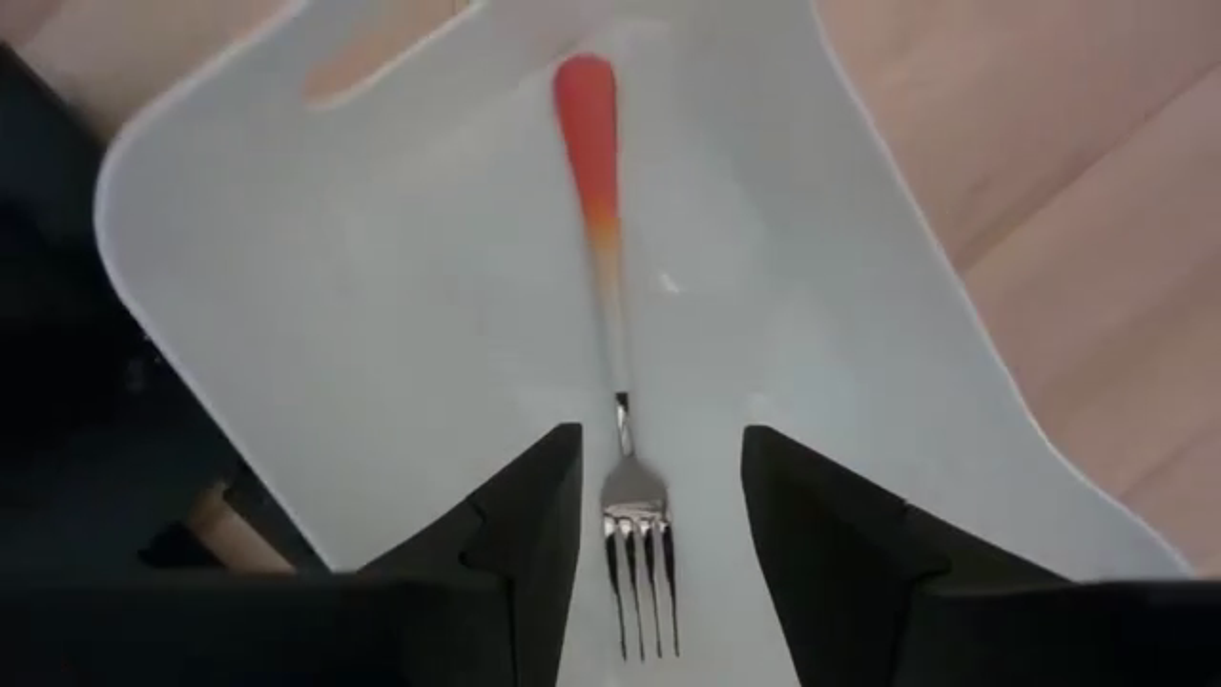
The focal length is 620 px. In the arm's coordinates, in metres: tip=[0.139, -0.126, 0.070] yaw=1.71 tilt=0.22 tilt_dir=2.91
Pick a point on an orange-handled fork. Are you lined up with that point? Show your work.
Orange-handled fork: at (609, 287)
Where the gripper would land: (626, 373)
Offset right in the picture ≈ -0.005 m
Offset up in the picture ≈ 0.027 m
Picture right, in the arm's axes = (cos(yaw), sin(yaw)) = (cos(1.71), sin(1.71)) = (-0.139, 0.990)
Picture up, in the arm's axes = (-sin(yaw), cos(yaw)) = (-0.990, -0.139)
Move = offset right · picture right + offset up · picture up = -0.005 · (-0.139, 0.990) + 0.027 · (-0.990, -0.139) = (-0.026, -0.009) m
Target = tip + move = (0.139, -0.126) + (-0.026, -0.009) = (0.113, -0.135) m
Length of the move = √((-0.026)² + (-0.009)²) = 0.028 m
Lined up (within 0.02 m)? 0.028 ≥ 0.02, so no
